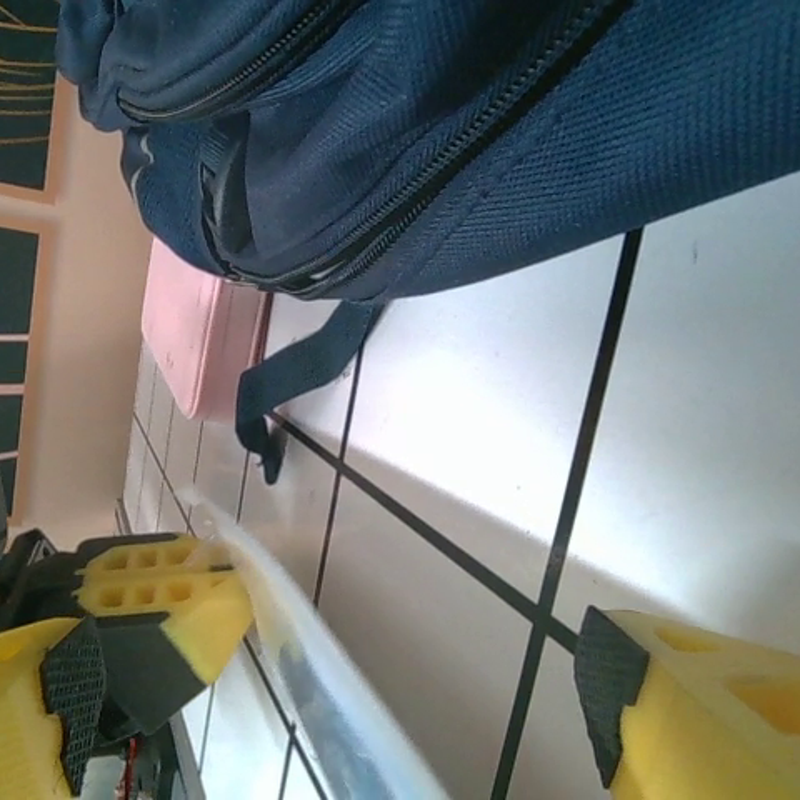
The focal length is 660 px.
What is the depth gap between the gripper fingertips and the pink pouch, along the approach direction only?
Approximately 217 mm
For a student exercise: find the displacement, in the gripper frame, from the fingertips to the bag at 365,154.
Right 4 mm, up 63 mm, forward 33 mm
How far is the pink pouch laterally from where the fingertips are?
Left 59 mm
